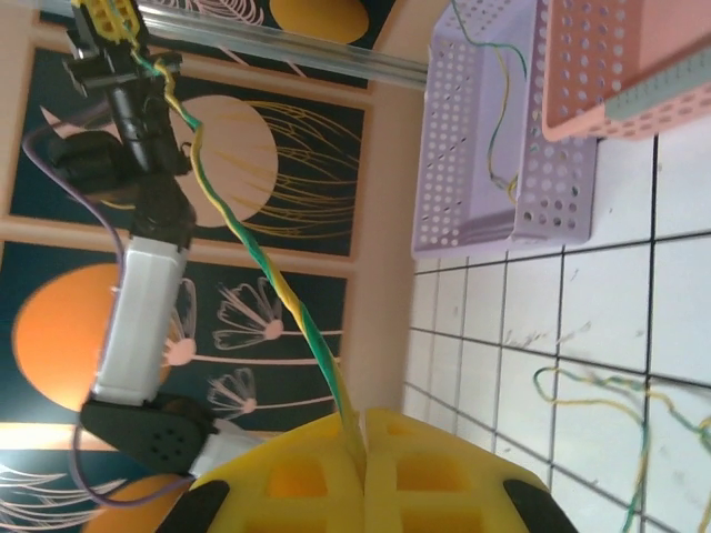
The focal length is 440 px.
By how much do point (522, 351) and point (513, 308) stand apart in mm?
52

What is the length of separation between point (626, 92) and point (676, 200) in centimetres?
10.3

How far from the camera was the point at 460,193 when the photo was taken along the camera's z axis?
2.035ft

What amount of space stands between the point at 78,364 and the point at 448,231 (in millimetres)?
673

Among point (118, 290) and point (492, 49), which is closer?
point (118, 290)

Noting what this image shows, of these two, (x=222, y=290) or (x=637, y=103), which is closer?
(x=637, y=103)

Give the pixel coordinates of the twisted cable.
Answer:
(276, 278)

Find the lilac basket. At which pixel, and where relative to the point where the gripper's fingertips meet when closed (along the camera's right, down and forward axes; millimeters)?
[489,167], offset (176, -173, 489)

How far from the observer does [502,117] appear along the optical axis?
56.1 centimetres

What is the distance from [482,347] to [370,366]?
364mm

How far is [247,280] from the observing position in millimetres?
839

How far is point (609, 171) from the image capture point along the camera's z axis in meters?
0.379

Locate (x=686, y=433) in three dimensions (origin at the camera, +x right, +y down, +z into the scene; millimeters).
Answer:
(220, 108, 289)

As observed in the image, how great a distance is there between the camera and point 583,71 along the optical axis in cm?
34.5

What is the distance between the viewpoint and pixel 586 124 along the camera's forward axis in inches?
11.65

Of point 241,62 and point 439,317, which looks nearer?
point 439,317

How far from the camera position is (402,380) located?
891mm

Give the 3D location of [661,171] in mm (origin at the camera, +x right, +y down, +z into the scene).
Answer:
(231, -75, 328)

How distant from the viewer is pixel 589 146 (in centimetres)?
38.9
